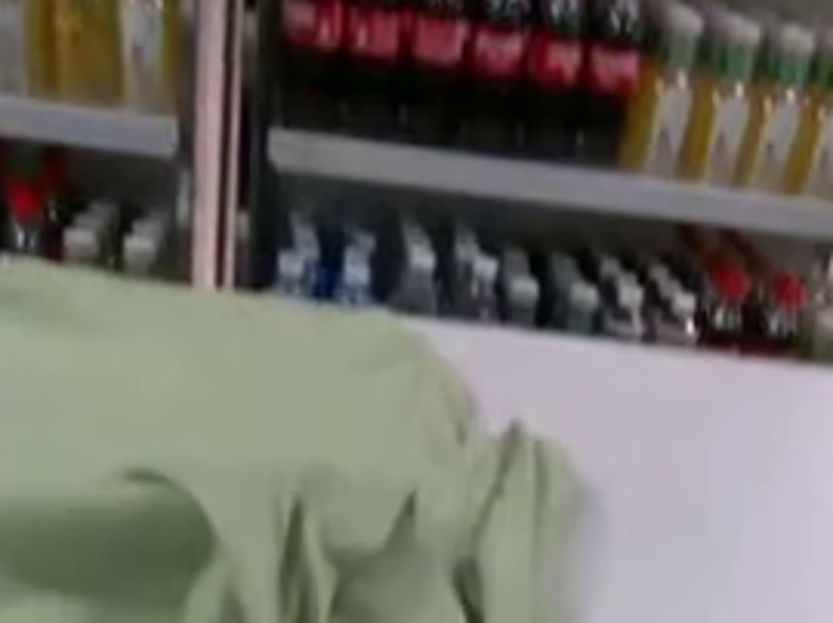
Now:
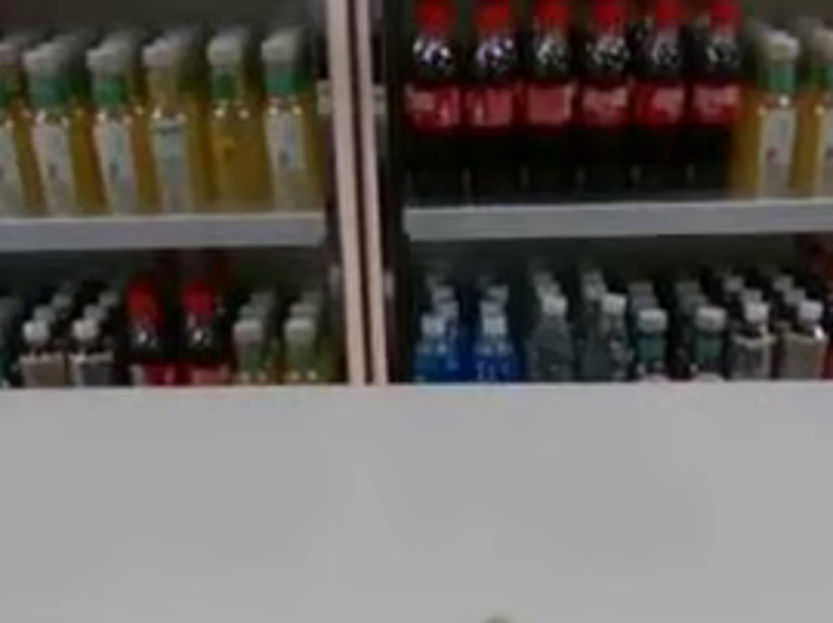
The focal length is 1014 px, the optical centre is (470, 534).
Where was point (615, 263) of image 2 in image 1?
[490, 227]
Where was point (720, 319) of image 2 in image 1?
[593, 299]
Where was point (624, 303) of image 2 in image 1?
[496, 270]
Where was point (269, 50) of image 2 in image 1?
out of view
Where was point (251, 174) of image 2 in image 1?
[98, 64]
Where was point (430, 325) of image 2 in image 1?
[288, 264]
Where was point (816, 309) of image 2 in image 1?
[689, 303]
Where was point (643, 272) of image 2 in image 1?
[518, 240]
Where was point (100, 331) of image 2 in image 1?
out of view
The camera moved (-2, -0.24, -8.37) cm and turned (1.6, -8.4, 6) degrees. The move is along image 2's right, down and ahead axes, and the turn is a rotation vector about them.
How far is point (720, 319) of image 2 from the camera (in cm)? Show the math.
Same point in image 1: (593, 299)
Lens distortion: small
Corrected for the turn = (593, 299) rotated by (-1.6, 8.4, -6) degrees = (721, 303)
Parallax in y = 303 - 319 = -16 px
Pixels from centre = 303 - 534 = -231 px
Depth = (focal length * move down - pixels from centre * move ahead) / parallax = (1014 * (-0.24) - (-231) * (-8.37)) / (-16) = (-243.36 - 1933.47) / (-16) = -2176.83 / (-16) = 136.1 cm
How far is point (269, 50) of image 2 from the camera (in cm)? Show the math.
Same point in image 1: out of view, so can't triangulate
Estimated depth ≈ 122.8 cm
